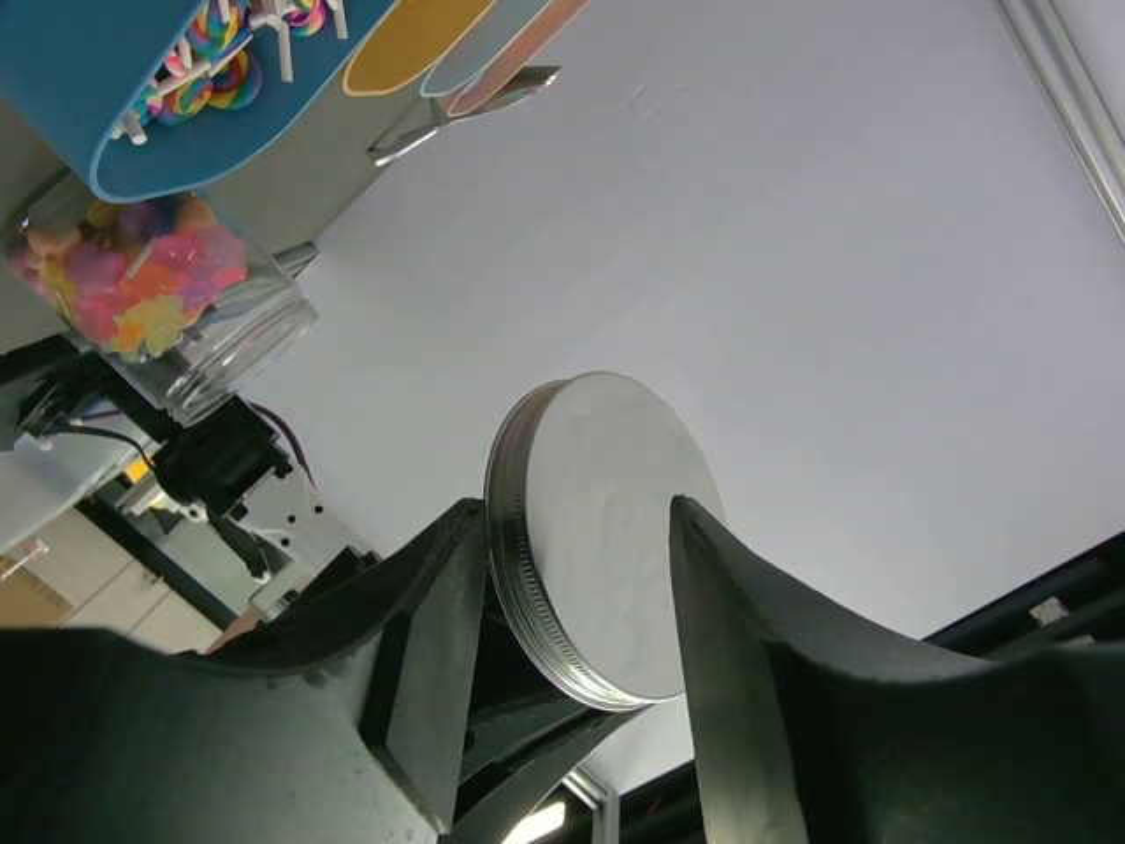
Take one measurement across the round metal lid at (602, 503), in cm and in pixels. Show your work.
True size ≈ 7.3 cm
Endpoints: (560, 686), (631, 379)
Size in pixels = √((631 - 560)² + (686 - 379)²) = 315 px
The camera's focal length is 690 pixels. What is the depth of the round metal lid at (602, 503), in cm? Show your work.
Depth = focal length · true size / size in pixels = 690 · 7.3 / 315 = 16.0 cm
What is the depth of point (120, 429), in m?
0.587
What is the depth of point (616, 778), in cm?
111.6
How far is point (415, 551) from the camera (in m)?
0.108
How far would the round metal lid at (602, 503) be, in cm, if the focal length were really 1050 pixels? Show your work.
Depth = focal length · true size / size in pixels = 1050 · 7.3 / 315 = 24.3 cm
